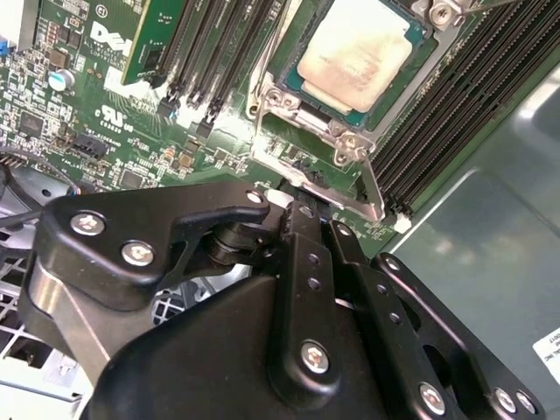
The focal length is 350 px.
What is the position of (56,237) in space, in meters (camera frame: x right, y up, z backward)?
(-0.041, -0.005, -0.064)

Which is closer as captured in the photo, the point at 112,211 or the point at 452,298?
the point at 112,211

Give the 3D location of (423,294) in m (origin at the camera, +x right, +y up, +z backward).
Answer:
(0.046, -0.027, -0.109)

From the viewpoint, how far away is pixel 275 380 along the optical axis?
6.0 centimetres

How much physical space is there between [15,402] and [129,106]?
173 millimetres

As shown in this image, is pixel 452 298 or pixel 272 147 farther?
pixel 272 147

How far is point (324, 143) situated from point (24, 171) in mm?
186

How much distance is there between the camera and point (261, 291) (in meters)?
0.082

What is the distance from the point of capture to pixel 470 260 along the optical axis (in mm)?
170

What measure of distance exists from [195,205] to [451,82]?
14.7cm

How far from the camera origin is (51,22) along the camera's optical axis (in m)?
0.159

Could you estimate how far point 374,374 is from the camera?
2.89 inches

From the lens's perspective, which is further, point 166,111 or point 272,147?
point 272,147

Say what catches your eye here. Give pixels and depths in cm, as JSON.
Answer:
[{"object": "thin metal locking lever", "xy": [375, 187], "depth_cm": 18.7}, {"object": "silvery cpu cover", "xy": [349, 135], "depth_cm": 18.4}]

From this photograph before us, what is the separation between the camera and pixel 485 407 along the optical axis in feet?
0.252

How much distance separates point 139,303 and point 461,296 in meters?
0.154

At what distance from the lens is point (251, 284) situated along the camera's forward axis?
0.083m

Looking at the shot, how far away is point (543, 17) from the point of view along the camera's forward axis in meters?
0.157
